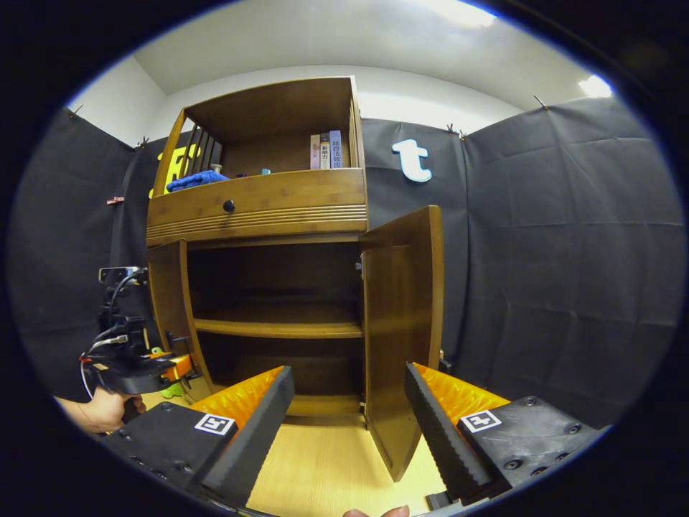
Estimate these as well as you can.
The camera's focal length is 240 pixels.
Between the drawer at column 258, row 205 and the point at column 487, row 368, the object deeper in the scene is the point at column 487, row 368.
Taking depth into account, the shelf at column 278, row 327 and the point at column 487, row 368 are 42 inches apart.
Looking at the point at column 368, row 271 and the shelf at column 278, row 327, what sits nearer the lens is the point at column 368, row 271.
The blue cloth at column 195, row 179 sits 17 inches from the camera.
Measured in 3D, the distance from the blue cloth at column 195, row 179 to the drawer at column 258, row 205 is 9 inches.
